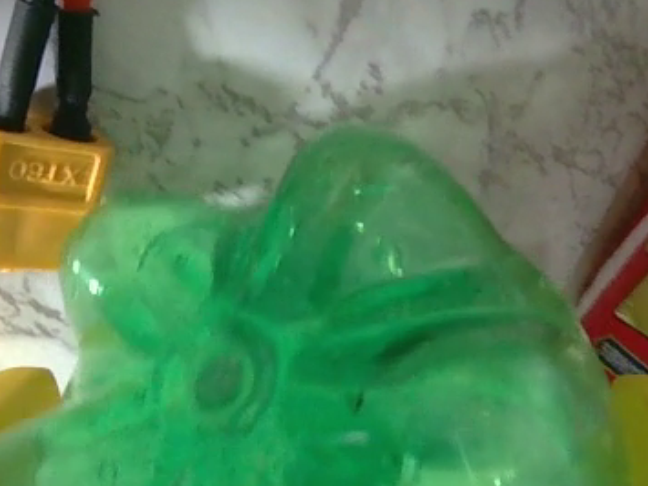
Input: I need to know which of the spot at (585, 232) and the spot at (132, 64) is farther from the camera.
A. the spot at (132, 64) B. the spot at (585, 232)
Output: B.
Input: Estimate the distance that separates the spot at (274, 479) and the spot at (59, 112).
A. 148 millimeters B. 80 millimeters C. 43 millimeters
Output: C.
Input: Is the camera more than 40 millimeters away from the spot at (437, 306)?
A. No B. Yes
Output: B.
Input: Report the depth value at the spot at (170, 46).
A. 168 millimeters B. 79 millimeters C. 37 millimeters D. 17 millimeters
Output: B.
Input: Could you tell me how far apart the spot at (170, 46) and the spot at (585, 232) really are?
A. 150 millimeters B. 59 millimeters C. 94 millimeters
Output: C.
